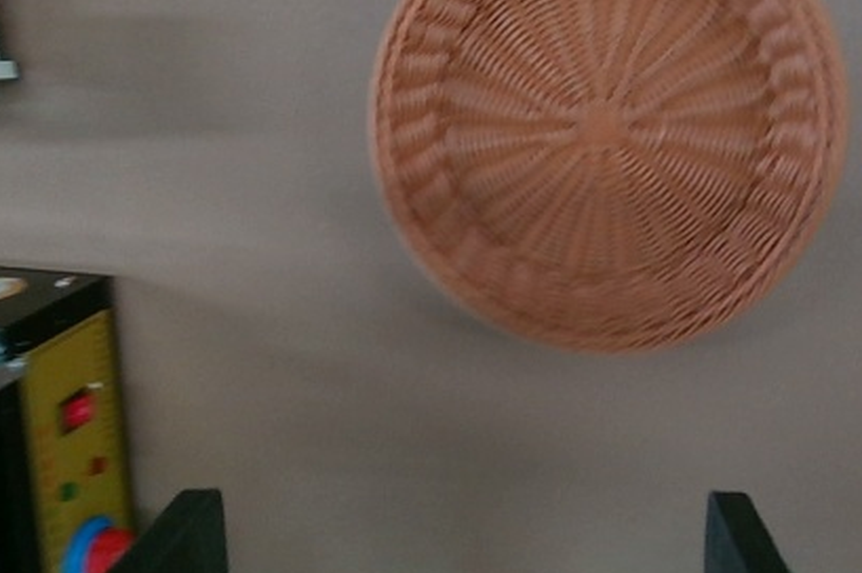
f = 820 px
Gripper needs to face the basket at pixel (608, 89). What's the shift across and up/down in cm?
Answer: right 6.4 cm, up 8.9 cm
By how much should the gripper move forward to bring its tips level with the basket in cm?
Answer: 39.8 cm
